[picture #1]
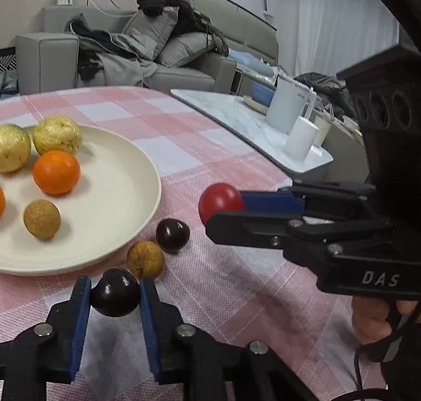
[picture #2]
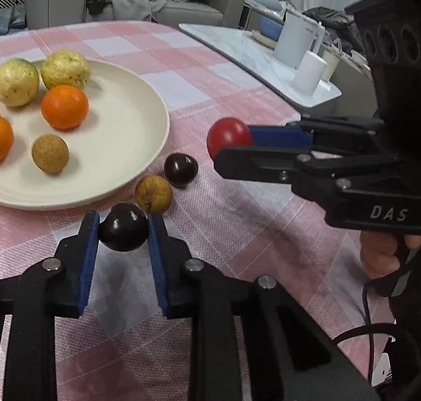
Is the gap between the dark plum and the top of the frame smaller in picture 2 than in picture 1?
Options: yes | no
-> yes
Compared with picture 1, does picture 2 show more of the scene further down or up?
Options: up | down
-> down
